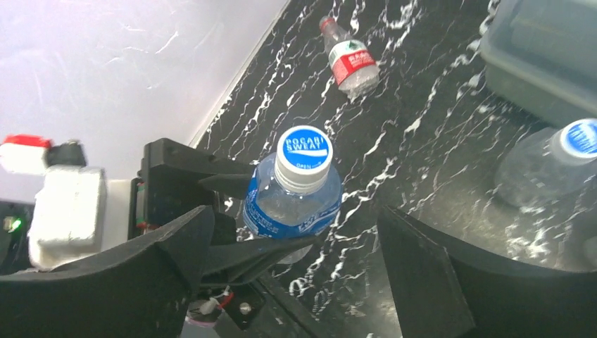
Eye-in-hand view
Of the pair the blue cap near (581, 137) and the point at (455, 112), the one farther out is the point at (455, 112).
Of the pair the point at (79, 210) and the plain bottle near (536, 172), the one farther out is the plain bottle near (536, 172).
Of the pair the point at (124, 137) and the red-label bottle near (352, 65), the one farther out is the point at (124, 137).
Of the pair the point at (372, 248) and the point at (455, 283), the one farther out is the point at (372, 248).
Of the pair the point at (520, 92) and the point at (345, 105), the one farther out is the point at (345, 105).
Between the red-label bottle near (352, 65) and the plain bottle near (536, 172), the distance is 0.317 m.
The distance from the blue cap near (581, 137) to the point at (124, 137) is 0.703 m.
Straight-line distance, the point at (372, 248) to the point at (345, 105): 0.254 m.
